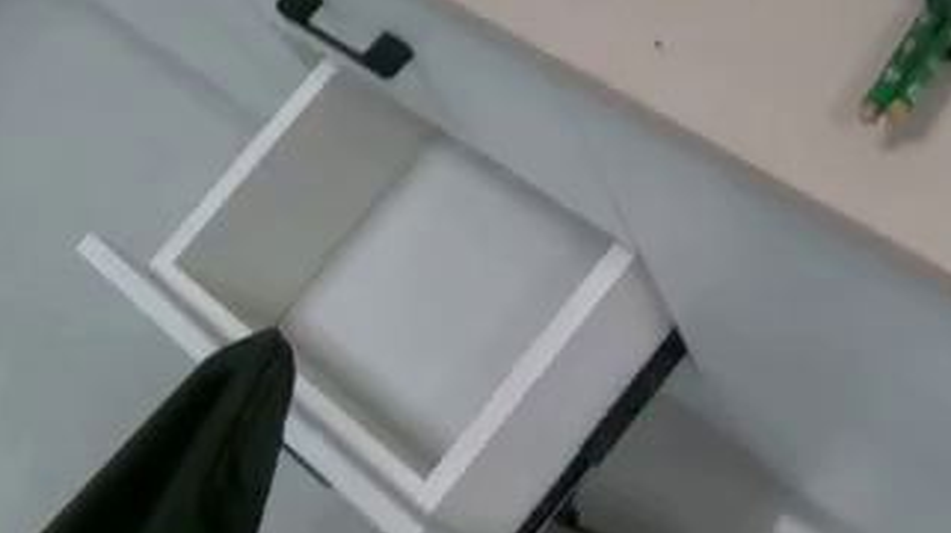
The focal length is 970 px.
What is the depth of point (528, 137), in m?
0.518
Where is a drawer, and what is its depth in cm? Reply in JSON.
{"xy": [472, 321], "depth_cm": 80.9}
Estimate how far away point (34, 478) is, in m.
1.401
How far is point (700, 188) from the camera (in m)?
0.382
